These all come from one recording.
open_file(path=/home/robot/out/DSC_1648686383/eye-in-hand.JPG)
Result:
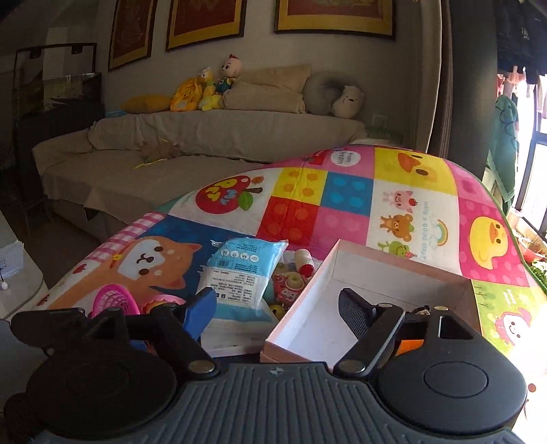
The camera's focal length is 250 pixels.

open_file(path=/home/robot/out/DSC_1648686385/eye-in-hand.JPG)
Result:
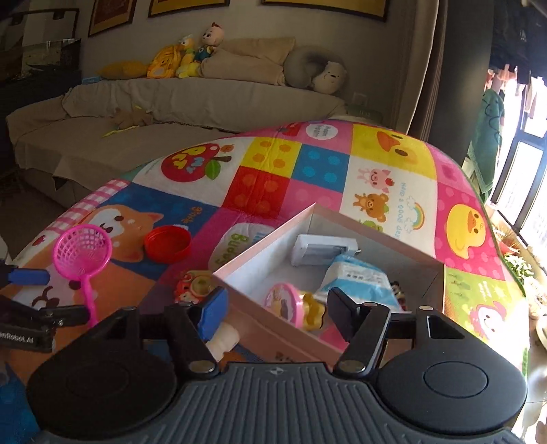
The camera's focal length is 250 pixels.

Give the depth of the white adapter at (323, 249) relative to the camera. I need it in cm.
30.6 cm
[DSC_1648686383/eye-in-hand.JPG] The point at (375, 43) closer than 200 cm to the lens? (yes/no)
yes
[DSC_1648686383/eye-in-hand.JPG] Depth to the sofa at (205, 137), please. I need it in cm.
137.2 cm
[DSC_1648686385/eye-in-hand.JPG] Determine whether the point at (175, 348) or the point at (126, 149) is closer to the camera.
the point at (175, 348)
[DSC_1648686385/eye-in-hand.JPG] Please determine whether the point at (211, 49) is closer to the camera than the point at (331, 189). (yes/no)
no
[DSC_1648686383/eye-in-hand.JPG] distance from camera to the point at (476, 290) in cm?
34.1 cm
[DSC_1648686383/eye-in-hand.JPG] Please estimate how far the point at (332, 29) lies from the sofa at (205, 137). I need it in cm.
97.2 cm
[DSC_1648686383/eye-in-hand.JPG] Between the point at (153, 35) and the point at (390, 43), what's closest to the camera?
the point at (390, 43)
